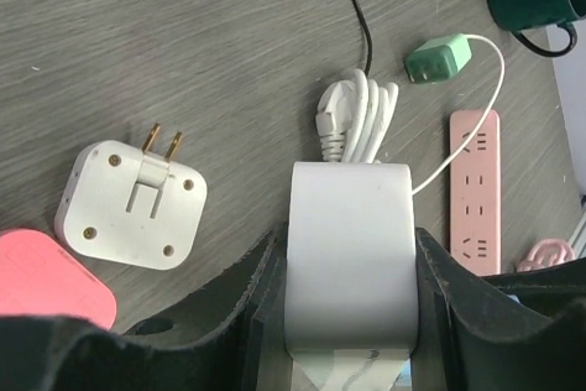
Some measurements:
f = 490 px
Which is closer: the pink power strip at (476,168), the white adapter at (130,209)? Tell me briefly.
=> The nearer one is the white adapter.
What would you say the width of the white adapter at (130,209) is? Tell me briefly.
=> Roughly 6.5 cm.
